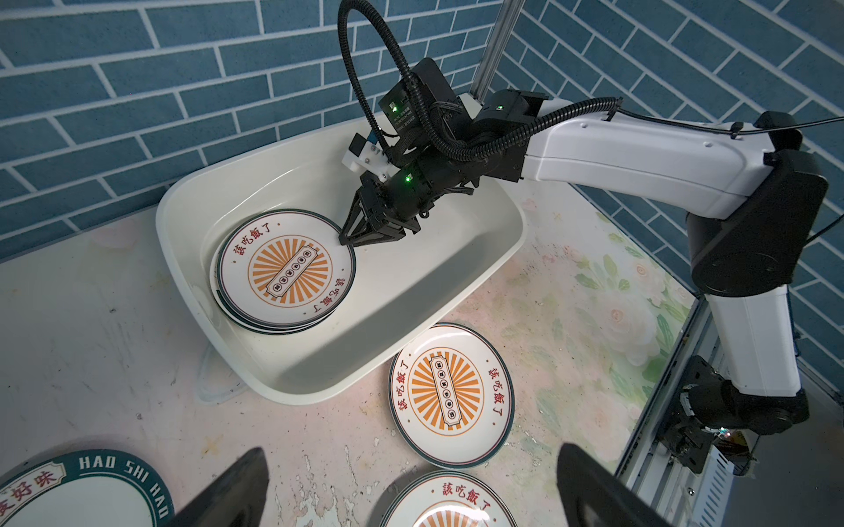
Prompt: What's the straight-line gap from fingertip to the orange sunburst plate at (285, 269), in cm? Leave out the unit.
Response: 37.4

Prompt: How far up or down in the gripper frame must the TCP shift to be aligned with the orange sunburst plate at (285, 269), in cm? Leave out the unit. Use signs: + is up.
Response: -7.7

